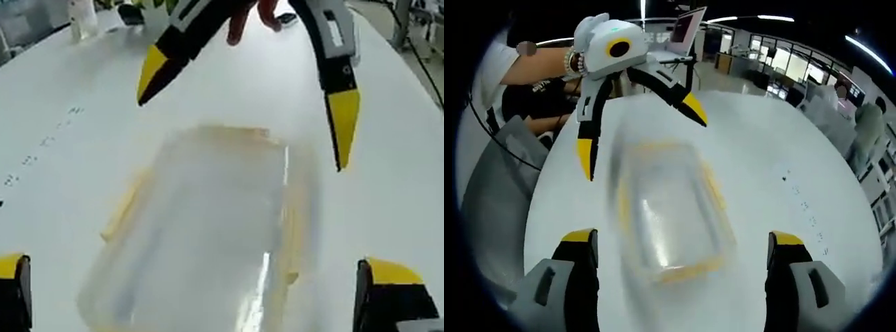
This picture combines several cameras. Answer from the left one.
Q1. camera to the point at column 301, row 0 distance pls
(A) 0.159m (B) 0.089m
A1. A

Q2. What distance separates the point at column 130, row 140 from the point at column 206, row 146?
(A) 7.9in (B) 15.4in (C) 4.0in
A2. C

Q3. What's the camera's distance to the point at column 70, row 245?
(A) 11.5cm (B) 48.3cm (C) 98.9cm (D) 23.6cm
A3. D

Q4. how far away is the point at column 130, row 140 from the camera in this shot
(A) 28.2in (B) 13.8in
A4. B

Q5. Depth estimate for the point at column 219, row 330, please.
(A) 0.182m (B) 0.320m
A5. A

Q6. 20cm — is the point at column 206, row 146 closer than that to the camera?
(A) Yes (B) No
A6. B

